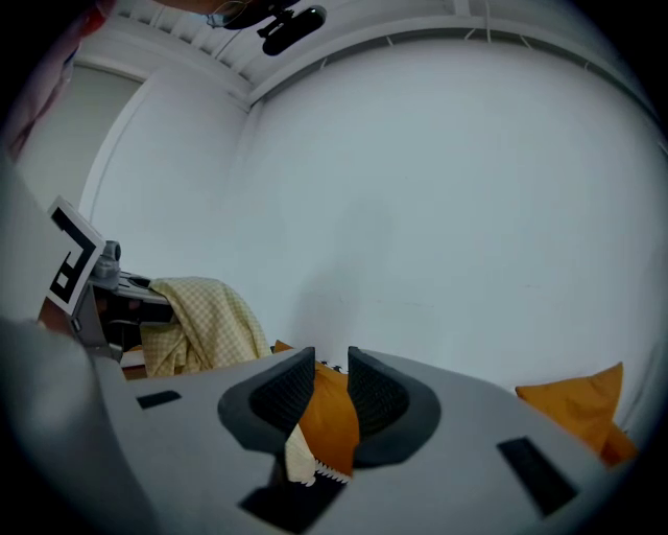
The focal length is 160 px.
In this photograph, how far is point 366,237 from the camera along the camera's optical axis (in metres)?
0.53

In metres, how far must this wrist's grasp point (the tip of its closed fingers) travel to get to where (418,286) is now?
0.42

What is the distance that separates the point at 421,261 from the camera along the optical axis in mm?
441

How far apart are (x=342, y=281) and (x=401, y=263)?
0.687ft

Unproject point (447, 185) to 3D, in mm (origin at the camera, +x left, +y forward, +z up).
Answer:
(-359, 405, 259)

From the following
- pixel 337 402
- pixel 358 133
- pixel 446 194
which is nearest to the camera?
pixel 337 402

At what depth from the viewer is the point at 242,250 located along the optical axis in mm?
867

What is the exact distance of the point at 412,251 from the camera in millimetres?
454

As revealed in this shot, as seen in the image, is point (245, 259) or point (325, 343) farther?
point (245, 259)

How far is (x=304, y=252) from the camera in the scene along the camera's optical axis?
0.65m

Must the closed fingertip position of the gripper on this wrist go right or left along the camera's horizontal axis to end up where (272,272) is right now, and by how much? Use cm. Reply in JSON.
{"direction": "left", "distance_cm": 29.0}

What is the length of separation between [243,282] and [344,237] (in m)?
0.67

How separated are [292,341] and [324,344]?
0.543 ft

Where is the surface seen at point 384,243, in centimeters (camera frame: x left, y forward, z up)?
(-16.4, 49.6, 7.5)

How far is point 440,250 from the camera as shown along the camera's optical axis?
0.41m

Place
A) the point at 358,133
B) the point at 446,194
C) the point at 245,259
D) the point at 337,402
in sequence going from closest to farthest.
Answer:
the point at 337,402 < the point at 446,194 < the point at 358,133 < the point at 245,259

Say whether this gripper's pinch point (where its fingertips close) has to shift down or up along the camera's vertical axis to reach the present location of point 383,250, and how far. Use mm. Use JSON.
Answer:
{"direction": "up", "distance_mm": 107}

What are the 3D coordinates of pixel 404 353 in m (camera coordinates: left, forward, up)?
(-0.223, 0.441, -0.276)

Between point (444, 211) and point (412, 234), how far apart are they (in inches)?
4.86

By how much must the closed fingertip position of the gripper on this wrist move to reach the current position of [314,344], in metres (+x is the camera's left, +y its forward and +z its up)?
(0.072, 0.491, -0.260)

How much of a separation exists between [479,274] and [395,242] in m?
0.27

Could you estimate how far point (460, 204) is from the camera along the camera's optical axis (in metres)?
0.39

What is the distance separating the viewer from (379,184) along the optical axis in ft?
1.68

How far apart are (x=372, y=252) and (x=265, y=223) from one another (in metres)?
0.59

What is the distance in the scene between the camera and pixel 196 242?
838 millimetres

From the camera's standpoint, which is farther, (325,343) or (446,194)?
(325,343)
